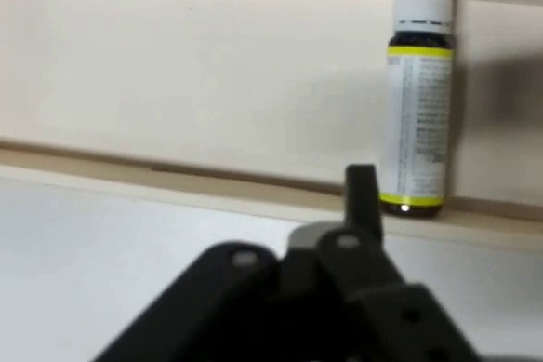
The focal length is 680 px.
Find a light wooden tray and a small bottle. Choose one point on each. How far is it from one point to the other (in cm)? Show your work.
Light wooden tray: pixel (118, 174), depth ≈ 27.1 cm
Small bottle: pixel (419, 124), depth ≈ 25.2 cm
Gap across the image ≈ 11.9 cm
Depth gap = 27.1 - 25.2 = 1.9 cm
Total distance = sqrt(gap across the image^2 + depth gap^2) = sqrt(11.9^2 + 1.9^2) = 12.1 cm
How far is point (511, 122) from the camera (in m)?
0.260
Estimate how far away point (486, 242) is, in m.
0.246
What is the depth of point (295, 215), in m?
0.255
